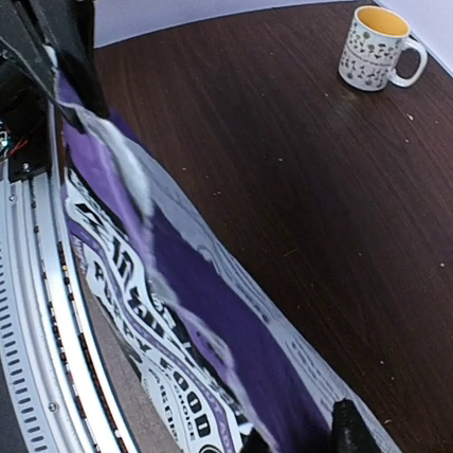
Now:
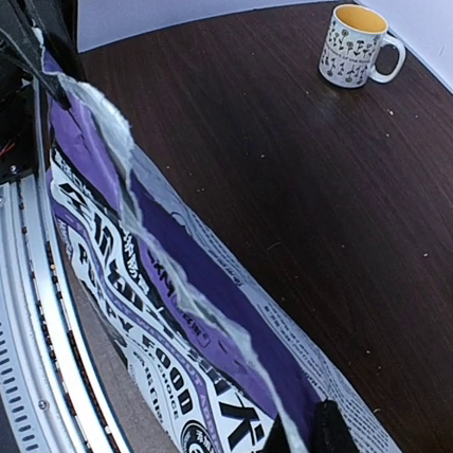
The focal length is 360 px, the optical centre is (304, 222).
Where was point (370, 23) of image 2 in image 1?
[392, 26]
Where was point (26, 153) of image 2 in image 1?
[40, 151]
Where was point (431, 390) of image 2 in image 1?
[442, 401]
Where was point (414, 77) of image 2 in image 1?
[435, 82]
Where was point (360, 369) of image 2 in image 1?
[373, 380]
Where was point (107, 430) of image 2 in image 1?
[117, 434]
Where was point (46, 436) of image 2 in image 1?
[55, 438]
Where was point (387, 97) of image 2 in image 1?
[407, 102]
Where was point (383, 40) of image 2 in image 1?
[405, 44]
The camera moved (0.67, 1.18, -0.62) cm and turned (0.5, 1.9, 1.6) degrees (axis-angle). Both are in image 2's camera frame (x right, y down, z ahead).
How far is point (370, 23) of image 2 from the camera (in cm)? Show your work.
Match in image 1: (392, 26)
Lens distortion: too large to triangulate
Estimated depth ≈ 51.1 cm
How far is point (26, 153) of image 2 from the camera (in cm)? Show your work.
Match in image 1: (40, 151)
Lens distortion: too large to triangulate
Estimated depth ≈ 39.6 cm
